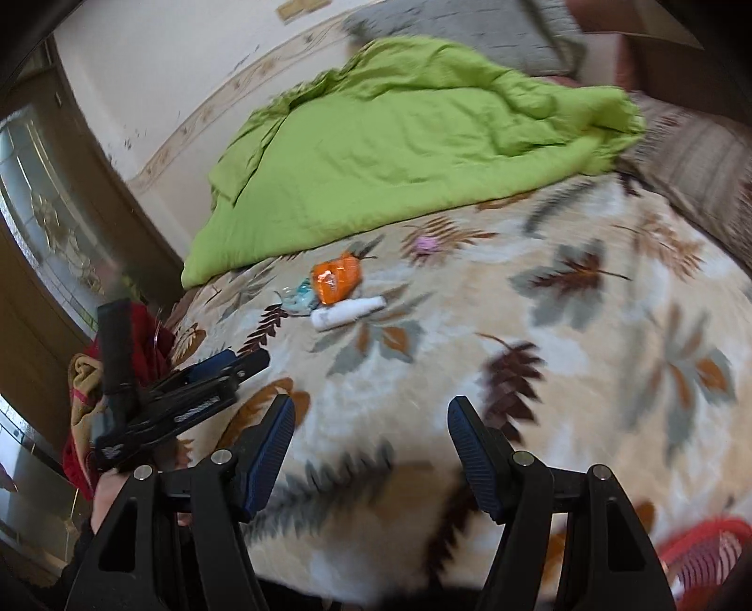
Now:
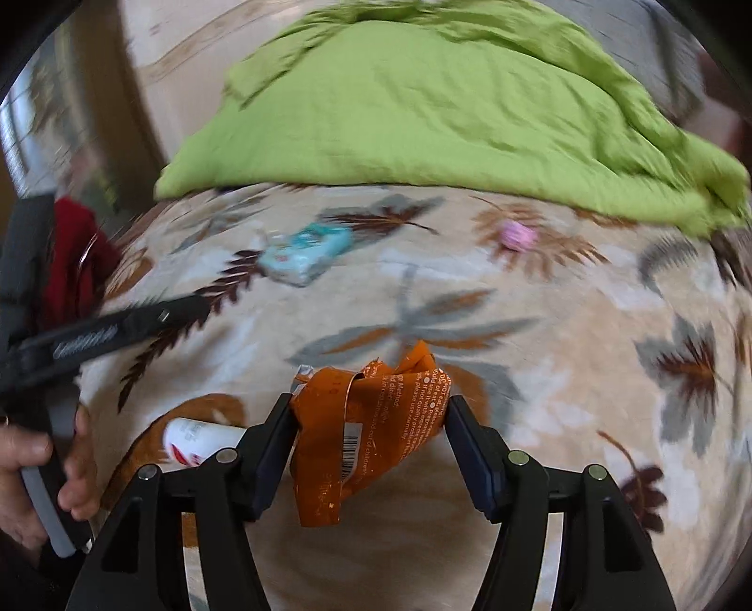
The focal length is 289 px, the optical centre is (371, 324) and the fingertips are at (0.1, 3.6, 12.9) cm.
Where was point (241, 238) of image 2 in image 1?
[266, 299]
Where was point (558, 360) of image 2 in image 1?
[443, 308]
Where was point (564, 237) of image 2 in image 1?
[461, 231]
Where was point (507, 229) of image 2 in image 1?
[418, 243]
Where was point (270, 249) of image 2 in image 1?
[285, 300]
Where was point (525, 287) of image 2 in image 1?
[428, 275]
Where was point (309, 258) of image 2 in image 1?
[310, 297]
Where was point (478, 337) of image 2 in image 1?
[401, 310]
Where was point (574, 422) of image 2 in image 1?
[457, 333]
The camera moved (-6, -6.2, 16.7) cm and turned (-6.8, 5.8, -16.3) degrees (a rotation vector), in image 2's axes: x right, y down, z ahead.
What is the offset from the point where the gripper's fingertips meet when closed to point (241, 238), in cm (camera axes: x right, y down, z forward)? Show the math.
In image 1: (266, 299)
Lens distortion: too large to triangulate
Depth by eye ≈ 29.9 cm
Right of the camera ≈ -14.9 cm
Down from the camera ≈ -9.9 cm
Offset = (right, down, depth) - fingertips = (-14.9, -9.9, 29.9) - (0.1, 3.6, 12.9) = (-15.0, -13.5, 17.0) cm
Between the fingers? no
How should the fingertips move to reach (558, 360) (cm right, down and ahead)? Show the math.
In image 1: (443, 308)
Lens distortion: too large to triangulate
Depth by eye ≈ 15.8 cm
Right of the camera ≈ 12.1 cm
Down from the camera ≈ 2.3 cm
Offset = (right, down, depth) - fingertips = (12.1, 2.3, 15.8) - (0.1, 3.6, 12.9) = (12.0, -1.3, 2.9) cm
Between the fingers? no
